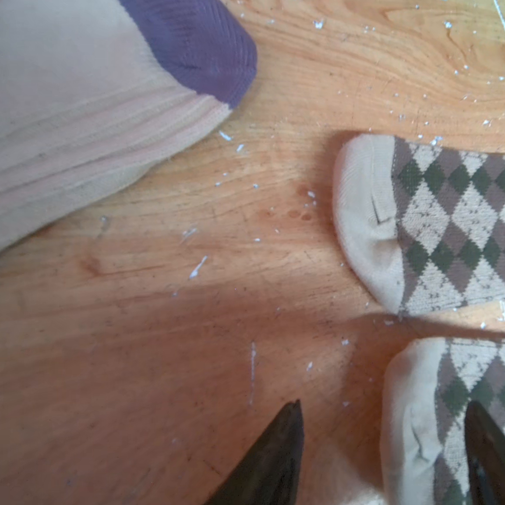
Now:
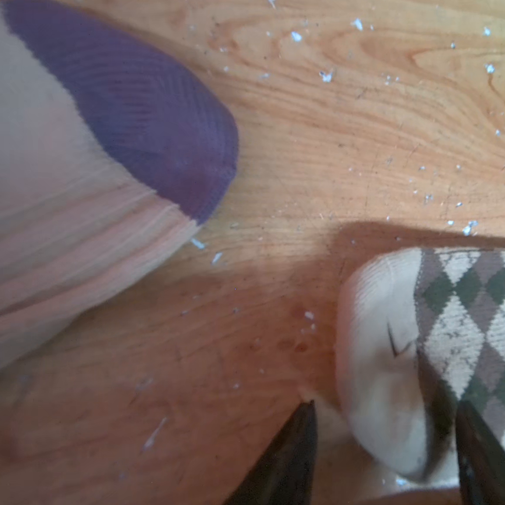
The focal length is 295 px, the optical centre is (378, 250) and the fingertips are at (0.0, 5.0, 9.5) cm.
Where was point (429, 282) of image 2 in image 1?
[402, 166]
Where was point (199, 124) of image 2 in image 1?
[229, 37]
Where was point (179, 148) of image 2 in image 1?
[213, 59]
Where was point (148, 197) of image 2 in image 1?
[191, 94]
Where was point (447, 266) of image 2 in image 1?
[416, 155]
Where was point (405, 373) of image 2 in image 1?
[387, 235]
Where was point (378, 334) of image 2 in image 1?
[364, 202]
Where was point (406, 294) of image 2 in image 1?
[384, 175]
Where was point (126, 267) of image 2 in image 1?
[179, 136]
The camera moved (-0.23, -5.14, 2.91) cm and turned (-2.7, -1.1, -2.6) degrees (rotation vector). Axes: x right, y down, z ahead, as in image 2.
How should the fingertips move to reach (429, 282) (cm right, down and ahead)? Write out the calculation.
In image 1: (402, 166)
Lens distortion: small
With the camera's turn undone = (402, 166) rotated by (2.7, 1.1, 2.6) degrees = (412, 152)
Shift in y = 152 - 282 = -130 px
Pixels from centre = 152 - 250 = -98 px
Depth = (focal length * move down - pixels from centre * move ahead) / shift = (295 * (-5.14) - (-98) * 2.91) / (-130) = (-1516.3 - (-285.18)) / (-130) = -1231.12 / (-130) = 9.5 cm
Right of the camera = (x - centre x) * depth / focal length = (429 - 378) * 9.5 / 295 = 1.6 cm
Down from the camera = (y - centre y) * depth / focal length = (282 - 250) * 9.5 / 295 = 1.0 cm
From the fingertips = (right, down, depth) - fingertips = (1.6, 1.0, 9.5) - (0.0, 5.0, 9.5) = (1.6, -4.0, 0.0) cm
Between the fingers? no
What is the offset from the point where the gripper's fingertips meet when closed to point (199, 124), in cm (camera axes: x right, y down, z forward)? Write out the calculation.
In image 1: (229, 37)
Lens distortion: small, but non-square pixels can throw off triangulation
Estimated depth: about 8.2 cm
Right of the camera: about -5.0 cm
Down from the camera: about -3.3 cm
From the fingertips = (right, down, depth) - fingertips = (-5.0, -3.3, 8.2) - (0.0, 5.0, 9.5) = (-5.0, -8.3, -1.3) cm
Between the fingers? no
